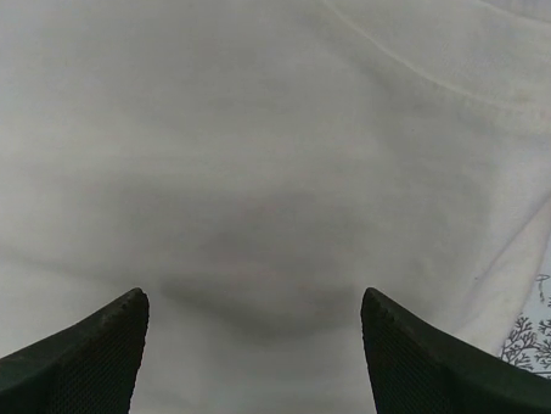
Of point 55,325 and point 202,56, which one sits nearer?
point 202,56

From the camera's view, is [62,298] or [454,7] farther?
[62,298]

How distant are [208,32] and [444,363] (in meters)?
0.10

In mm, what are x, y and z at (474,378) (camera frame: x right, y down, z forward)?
(33, 29, 79)

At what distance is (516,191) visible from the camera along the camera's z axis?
0.499ft

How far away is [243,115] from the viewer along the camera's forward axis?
0.14 m

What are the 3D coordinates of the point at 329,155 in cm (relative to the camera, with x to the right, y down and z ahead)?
(1.6, -1.6, 14.8)

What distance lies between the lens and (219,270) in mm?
160

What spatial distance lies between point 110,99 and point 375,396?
11.5 centimetres

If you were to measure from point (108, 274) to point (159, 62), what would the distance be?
0.237 feet

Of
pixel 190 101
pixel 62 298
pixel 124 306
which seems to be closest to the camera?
pixel 124 306

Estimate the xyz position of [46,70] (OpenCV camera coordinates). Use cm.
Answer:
(-6.7, -4.0, 14.0)

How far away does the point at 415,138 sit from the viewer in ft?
0.48

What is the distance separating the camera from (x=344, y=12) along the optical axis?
0.14m

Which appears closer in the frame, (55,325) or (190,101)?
(190,101)

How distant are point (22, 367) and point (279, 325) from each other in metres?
0.10

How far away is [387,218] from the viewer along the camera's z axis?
15.5 cm

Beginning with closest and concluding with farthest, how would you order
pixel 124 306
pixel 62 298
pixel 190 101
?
pixel 124 306 < pixel 190 101 < pixel 62 298

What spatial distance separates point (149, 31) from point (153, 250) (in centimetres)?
6.8

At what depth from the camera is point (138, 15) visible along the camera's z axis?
0.444 ft

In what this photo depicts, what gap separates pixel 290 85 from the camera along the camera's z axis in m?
0.14

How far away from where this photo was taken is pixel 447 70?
141 mm
